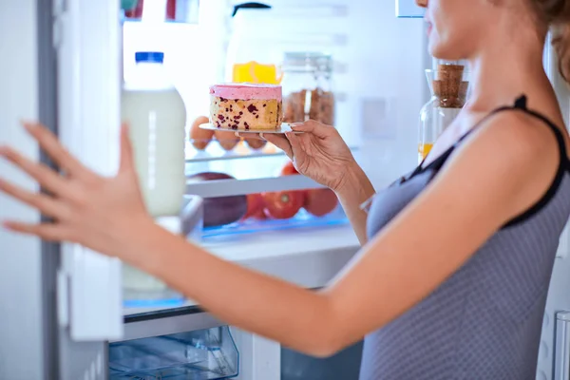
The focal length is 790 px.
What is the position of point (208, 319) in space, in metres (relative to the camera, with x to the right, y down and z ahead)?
(-0.14, 0.24, 1.47)

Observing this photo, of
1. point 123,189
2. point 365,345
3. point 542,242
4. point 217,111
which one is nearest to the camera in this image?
point 123,189

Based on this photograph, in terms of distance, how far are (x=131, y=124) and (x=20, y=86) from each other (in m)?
0.10

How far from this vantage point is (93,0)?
2.01 feet

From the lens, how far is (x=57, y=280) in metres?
0.67

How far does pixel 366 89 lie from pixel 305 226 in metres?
0.40

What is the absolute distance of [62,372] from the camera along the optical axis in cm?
69

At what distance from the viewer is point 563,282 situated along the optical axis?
1.53m

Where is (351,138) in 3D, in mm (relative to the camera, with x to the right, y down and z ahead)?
(170, -132, 2014)

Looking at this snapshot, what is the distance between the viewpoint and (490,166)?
762 mm

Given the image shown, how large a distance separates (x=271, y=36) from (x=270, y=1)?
0.28 feet

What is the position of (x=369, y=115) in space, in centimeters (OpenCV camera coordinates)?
(21, -19, 197)

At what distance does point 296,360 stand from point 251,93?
0.60 m

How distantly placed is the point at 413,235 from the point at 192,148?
1.11 m

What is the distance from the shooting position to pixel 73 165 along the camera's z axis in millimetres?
582

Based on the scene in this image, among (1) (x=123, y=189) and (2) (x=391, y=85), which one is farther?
(2) (x=391, y=85)

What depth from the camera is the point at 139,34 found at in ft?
5.95

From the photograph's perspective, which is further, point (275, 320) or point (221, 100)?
point (221, 100)

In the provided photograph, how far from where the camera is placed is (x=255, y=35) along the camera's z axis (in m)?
1.91

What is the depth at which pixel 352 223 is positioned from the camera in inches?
50.6

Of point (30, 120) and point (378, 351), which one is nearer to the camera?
point (30, 120)

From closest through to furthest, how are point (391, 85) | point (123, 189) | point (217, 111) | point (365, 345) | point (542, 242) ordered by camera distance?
point (123, 189) → point (542, 242) → point (365, 345) → point (217, 111) → point (391, 85)

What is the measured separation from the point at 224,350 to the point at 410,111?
0.74m
